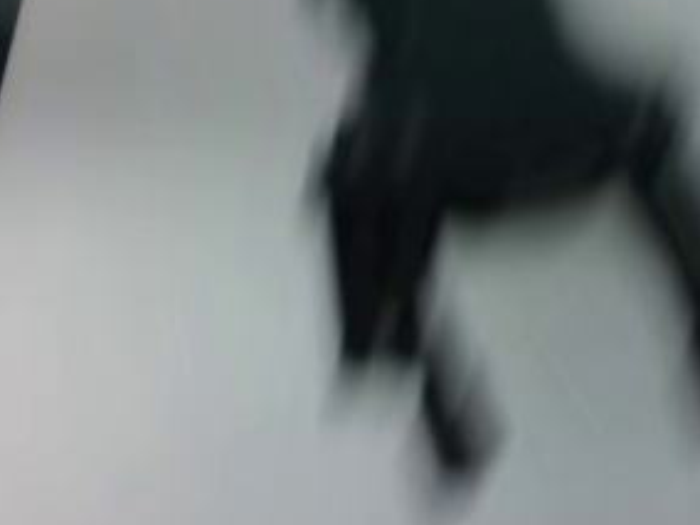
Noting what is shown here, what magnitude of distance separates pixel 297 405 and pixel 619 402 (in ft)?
0.343

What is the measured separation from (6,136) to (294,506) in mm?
182

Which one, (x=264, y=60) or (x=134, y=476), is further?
(x=264, y=60)

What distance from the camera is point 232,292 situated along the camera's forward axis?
1.673ft

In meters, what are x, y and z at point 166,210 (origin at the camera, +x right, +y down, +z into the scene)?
(-0.064, -0.018, 0.530)

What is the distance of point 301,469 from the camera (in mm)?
471

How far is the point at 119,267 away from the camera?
0.517m

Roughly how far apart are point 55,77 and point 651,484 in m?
0.267

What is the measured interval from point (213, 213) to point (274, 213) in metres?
0.021

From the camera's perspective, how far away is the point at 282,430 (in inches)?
18.89

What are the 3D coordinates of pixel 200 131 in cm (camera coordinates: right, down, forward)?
(-5.4, -4.8, 55.1)

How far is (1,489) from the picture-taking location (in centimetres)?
47.2

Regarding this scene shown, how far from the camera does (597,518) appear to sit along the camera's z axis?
0.458 m

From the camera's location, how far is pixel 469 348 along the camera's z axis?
494mm

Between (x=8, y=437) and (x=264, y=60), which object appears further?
(x=264, y=60)

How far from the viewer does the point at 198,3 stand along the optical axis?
58.7 centimetres

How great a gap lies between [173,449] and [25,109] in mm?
153

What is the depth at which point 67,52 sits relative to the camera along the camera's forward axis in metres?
0.573

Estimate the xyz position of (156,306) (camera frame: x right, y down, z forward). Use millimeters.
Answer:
(-64, 15, 508)
